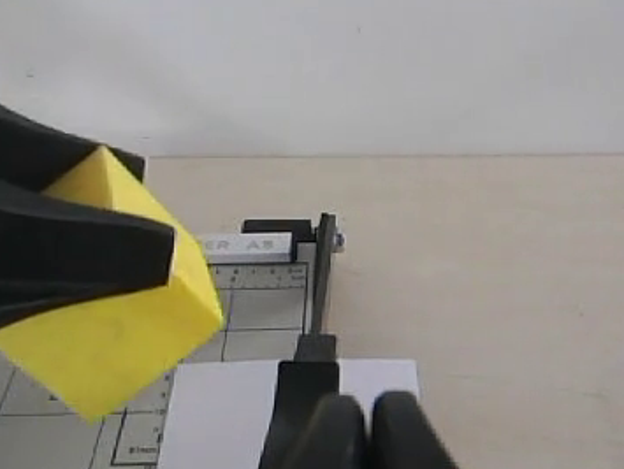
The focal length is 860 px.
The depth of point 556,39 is 55.4 centimetres.
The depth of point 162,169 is 63.1 centimetres.
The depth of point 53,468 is 39.3 centimetres.
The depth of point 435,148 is 62.1 centimetres.
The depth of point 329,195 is 59.5 centimetres.
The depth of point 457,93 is 58.8 centimetres.
